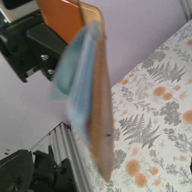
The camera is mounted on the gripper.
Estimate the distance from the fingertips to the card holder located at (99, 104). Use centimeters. 4 cm
